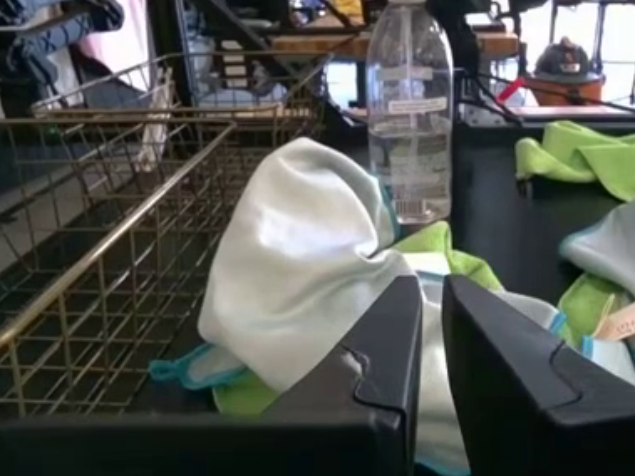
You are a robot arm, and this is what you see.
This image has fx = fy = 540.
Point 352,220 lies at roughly 35 cm from the camera.
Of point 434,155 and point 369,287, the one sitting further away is point 434,155.
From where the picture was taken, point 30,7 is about 83 cm away.
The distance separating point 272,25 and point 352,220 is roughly 172 cm.
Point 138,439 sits 4 cm from the camera.
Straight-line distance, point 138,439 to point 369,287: 25 cm.
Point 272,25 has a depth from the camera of 190 cm.
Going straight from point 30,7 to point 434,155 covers 67 cm.
